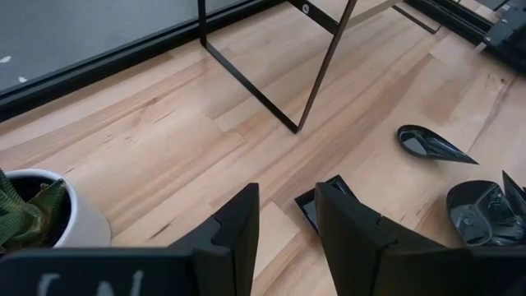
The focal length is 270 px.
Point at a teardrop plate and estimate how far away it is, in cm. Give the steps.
Pixel: (431, 144)
Endpoints: (397, 136), (464, 152)
Size in the image = sqrt((464 - 397)**2 + (152 - 136)**2) = 69 px
Physical size ~ 8.3 cm
Depth = focal length * physical size / size in the image = 270 * 8.3 / 69 = 32.5 cm
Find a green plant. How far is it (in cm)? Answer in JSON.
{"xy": [37, 209], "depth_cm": 17.4}
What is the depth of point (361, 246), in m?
0.066
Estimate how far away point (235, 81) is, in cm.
36.2
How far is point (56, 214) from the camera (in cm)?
17.7
